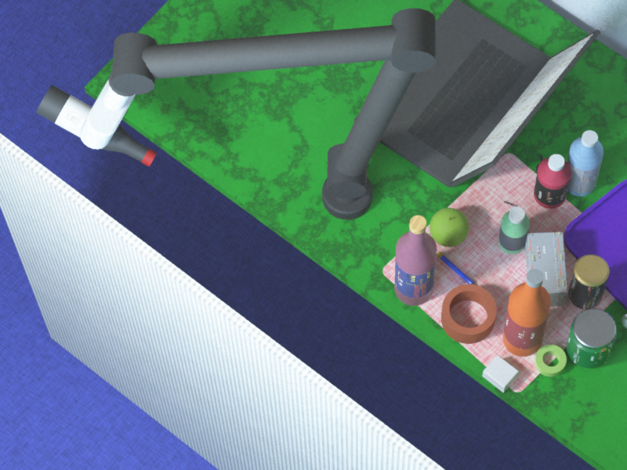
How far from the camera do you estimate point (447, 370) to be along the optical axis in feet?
15.534

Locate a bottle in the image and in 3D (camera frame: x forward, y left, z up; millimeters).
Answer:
[552,182], at (3844, -459, 102)

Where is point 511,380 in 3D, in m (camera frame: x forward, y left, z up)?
(3.767, -0.373, -0.274)

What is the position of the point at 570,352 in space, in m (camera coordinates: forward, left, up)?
(3.783, -0.487, -0.223)

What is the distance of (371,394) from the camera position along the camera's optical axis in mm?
4714

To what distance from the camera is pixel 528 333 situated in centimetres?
370.3

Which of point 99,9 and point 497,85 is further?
point 99,9

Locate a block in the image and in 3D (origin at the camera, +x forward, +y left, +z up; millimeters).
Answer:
[500,374], at (3767, -352, -262)

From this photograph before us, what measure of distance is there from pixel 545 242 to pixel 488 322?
7.61 inches

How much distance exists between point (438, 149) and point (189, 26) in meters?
0.587

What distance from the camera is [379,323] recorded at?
4.789 metres

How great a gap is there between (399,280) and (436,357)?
39.04 inches

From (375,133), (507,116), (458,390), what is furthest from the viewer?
(458,390)

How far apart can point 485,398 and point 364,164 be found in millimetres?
1116

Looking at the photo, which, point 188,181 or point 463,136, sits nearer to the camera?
point 463,136

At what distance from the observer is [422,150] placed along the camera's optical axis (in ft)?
13.079

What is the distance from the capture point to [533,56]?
4070 mm

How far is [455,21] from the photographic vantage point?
410.7 cm

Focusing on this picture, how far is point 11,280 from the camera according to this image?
4855 millimetres
